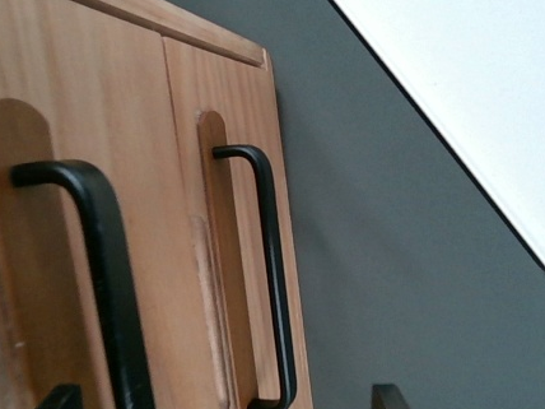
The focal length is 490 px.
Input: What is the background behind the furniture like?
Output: It is a plain grey surface, with a bright white area at the upper right.
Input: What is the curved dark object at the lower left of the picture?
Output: It is a black handle attached to a wooden panel.
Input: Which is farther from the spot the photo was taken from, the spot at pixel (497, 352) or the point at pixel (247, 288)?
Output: The spot at pixel (497, 352).
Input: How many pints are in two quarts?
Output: Four pints
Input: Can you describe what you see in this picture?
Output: I see a tilted view of light wooden furniture with two black bar handles, next to a plain grey surface and a white area with a dark edge.
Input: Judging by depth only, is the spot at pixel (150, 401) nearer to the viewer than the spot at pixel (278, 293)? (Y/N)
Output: Y.
